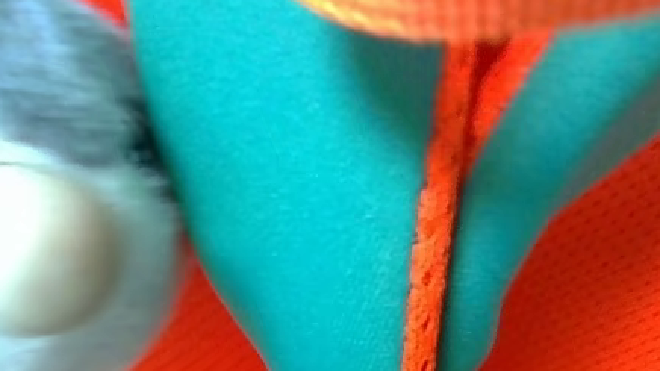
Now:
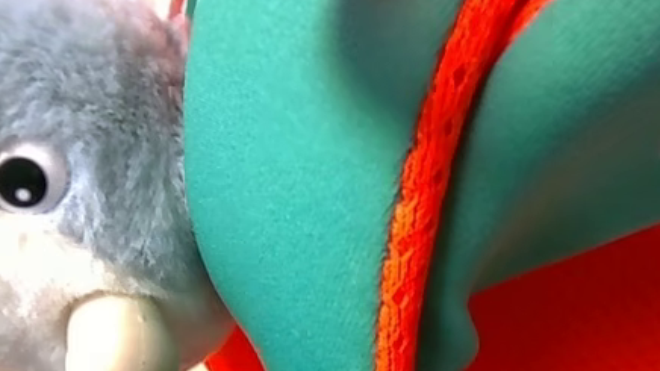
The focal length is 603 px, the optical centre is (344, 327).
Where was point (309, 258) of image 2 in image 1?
moved
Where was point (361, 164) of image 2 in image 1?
moved
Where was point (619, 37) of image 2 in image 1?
moved
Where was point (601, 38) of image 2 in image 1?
moved
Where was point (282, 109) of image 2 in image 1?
moved
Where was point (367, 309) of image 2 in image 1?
moved
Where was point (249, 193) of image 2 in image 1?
moved
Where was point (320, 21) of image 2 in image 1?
moved
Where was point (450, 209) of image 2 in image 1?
on the gripper
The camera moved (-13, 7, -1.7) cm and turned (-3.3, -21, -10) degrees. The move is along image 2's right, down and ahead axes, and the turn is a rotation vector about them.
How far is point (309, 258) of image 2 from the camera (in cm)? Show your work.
Same point in image 1: it moved, so can't triangulate
Depth by eye ~ 6.8 cm
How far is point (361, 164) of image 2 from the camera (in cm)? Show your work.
Same point in image 1: it moved, so can't triangulate
Depth by eye ~ 6.2 cm
